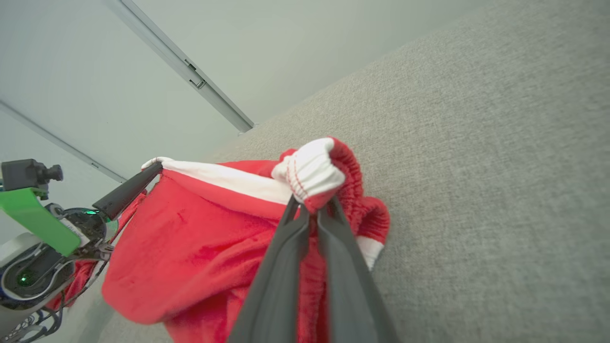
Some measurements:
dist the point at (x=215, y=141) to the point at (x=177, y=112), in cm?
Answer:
The distance is about 15.0 cm.
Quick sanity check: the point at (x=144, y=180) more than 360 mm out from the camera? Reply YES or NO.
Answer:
NO
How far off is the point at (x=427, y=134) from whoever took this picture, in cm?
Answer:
That's 13.5 cm.
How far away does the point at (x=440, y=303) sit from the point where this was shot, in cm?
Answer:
Its depth is about 8.5 cm.
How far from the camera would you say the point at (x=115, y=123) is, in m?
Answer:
Roughly 0.873 m from the viewpoint.
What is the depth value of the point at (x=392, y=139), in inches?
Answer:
5.9 in.
